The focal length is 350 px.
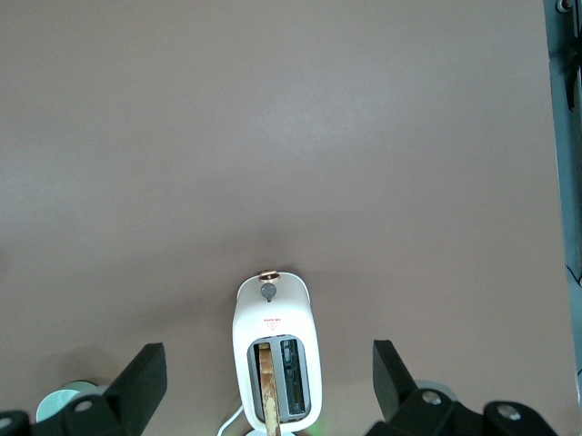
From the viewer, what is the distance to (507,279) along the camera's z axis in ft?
2.30

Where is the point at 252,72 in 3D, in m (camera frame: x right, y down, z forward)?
(-0.073, -0.263, 0.625)

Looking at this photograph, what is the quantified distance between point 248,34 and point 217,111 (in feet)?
0.47

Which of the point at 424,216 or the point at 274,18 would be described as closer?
the point at 274,18

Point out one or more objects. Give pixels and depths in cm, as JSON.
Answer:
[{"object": "toaster", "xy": [275, 353], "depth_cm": 53.6}]

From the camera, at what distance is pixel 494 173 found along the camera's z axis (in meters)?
0.67

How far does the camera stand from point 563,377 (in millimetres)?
740

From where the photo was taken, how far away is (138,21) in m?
0.60

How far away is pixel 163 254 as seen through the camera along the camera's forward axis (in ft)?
2.20

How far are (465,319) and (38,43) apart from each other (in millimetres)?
948

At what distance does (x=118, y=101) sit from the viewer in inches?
24.62

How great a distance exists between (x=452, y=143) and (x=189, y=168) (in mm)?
491

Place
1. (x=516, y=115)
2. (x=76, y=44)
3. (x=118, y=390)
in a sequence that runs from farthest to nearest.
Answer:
(x=516, y=115)
(x=76, y=44)
(x=118, y=390)

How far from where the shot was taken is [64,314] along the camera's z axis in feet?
2.24

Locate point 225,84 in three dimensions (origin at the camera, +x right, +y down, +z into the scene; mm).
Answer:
(-122, -242, 627)

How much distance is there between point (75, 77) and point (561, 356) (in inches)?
43.16

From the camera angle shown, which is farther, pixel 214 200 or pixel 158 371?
pixel 214 200

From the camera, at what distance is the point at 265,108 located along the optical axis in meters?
0.64
